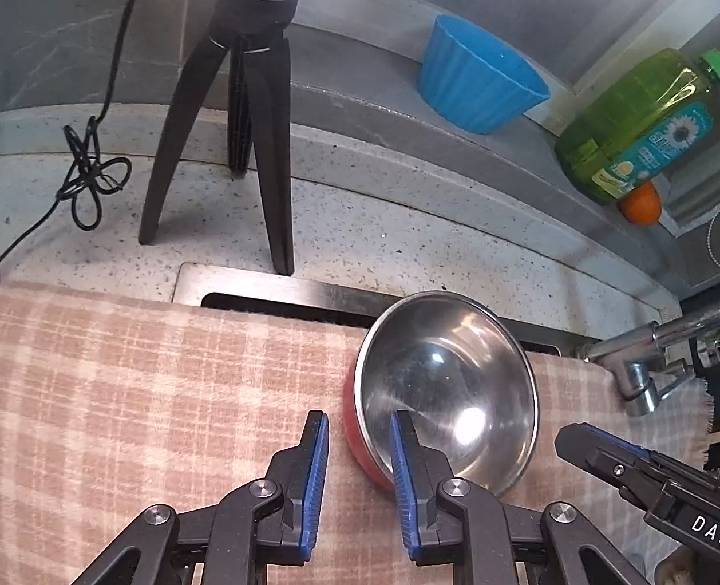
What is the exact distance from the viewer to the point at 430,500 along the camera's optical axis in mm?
69

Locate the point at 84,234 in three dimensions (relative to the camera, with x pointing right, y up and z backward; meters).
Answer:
(-0.202, 0.049, -0.200)

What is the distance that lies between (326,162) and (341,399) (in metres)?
0.182

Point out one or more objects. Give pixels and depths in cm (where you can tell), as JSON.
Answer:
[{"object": "red outer wall", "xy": [359, 443]}, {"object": "green soap bottle", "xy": [647, 121]}, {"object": "pink checked cloth", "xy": [137, 396], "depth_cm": 15.1}, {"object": "black tripod", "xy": [239, 121], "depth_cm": 19.1}, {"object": "blue fluted bowl", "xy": [480, 82], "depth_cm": 21.1}, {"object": "orange", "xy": [641, 205], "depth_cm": 32.2}]

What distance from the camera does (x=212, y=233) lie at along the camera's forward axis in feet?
0.781

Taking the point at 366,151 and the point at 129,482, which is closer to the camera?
the point at 129,482

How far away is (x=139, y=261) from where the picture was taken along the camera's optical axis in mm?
210

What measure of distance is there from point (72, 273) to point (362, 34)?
31.3 cm

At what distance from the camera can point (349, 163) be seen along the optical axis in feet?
0.885

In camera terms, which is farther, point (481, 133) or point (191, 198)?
point (481, 133)

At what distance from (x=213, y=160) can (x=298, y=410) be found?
0.208 m

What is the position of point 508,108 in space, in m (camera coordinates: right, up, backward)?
(0.114, 0.146, -0.231)

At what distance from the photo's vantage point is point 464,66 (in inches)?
8.16

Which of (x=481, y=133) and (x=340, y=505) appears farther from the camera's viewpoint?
(x=481, y=133)

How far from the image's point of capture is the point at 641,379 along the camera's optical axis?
262mm

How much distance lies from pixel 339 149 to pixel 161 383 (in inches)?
8.02

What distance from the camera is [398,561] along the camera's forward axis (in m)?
0.159

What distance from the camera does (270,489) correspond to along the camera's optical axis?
0.245 ft
